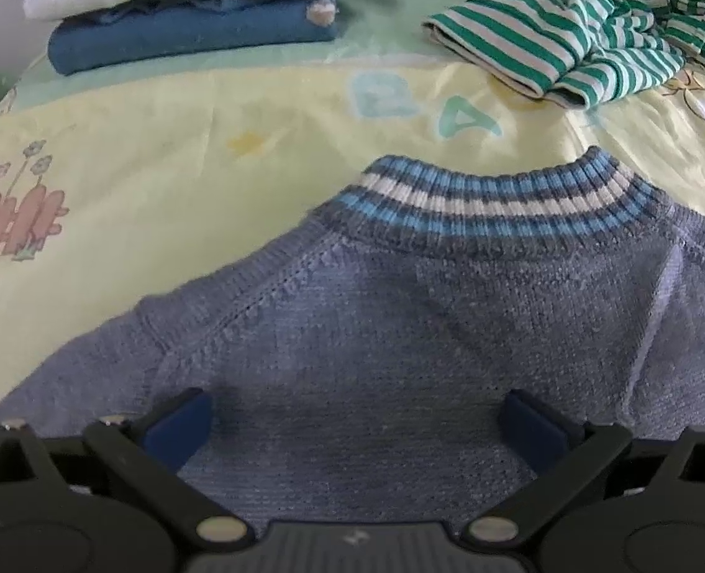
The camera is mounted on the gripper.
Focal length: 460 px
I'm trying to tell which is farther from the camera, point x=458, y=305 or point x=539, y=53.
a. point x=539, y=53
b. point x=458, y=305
a
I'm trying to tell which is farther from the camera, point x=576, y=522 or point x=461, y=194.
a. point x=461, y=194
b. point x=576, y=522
a
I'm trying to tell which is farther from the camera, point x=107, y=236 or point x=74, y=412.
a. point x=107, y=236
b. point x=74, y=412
a
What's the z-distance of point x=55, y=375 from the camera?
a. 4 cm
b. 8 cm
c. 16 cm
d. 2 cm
c
